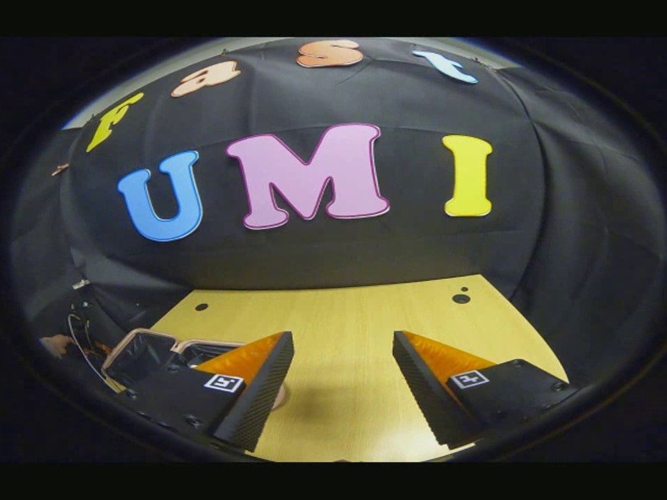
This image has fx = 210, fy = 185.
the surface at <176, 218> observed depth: 46.1 centimeters
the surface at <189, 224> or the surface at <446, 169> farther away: the surface at <189, 224>
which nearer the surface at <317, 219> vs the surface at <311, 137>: the surface at <311, 137>
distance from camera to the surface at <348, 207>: 47.0 centimeters
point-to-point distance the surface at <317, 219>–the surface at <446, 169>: 34.2 centimeters
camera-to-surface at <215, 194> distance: 43.8 centimeters
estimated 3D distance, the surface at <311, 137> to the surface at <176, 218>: 44.0 centimeters
